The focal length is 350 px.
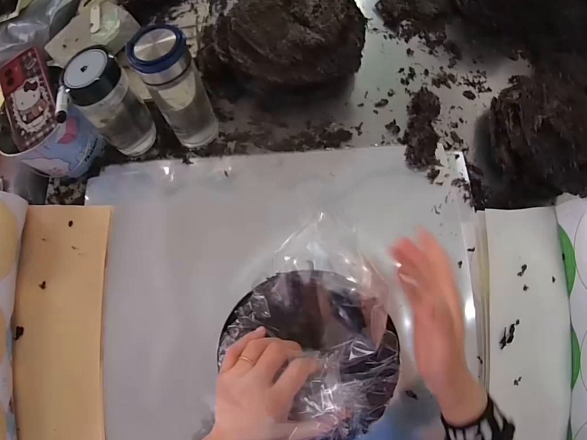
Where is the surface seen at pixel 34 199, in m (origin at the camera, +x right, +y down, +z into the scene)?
(-0.419, -0.034, 0.458)

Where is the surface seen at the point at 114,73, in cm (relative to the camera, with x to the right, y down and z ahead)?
(-20.5, -16.9, 34.3)

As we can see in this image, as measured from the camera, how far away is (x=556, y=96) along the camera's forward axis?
0.40m

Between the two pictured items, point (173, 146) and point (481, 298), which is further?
point (173, 146)

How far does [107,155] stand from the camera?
486mm

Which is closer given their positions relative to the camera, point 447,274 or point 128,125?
point 447,274

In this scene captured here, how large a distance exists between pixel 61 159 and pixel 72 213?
84mm

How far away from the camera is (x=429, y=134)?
48.2 centimetres

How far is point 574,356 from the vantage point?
1.266 ft

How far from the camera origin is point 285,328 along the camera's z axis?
1.077 ft

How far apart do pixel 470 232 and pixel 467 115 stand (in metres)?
0.20

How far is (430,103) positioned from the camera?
50.2 cm

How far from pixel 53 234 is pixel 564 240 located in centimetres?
78.7

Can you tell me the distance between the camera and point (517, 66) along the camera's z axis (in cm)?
55.0

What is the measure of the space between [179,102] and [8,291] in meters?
0.36

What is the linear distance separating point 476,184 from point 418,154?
0.10 meters

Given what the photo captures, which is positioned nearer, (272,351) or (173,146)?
(272,351)

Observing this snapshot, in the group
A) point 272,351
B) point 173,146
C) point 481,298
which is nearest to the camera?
point 272,351

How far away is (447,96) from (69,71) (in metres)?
0.56

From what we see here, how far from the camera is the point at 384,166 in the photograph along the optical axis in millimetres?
480

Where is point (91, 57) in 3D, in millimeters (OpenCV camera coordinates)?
(-231, -188, 326)

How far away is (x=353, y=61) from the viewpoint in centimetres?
45.5

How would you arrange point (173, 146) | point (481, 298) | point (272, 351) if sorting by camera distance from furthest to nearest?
1. point (173, 146)
2. point (481, 298)
3. point (272, 351)
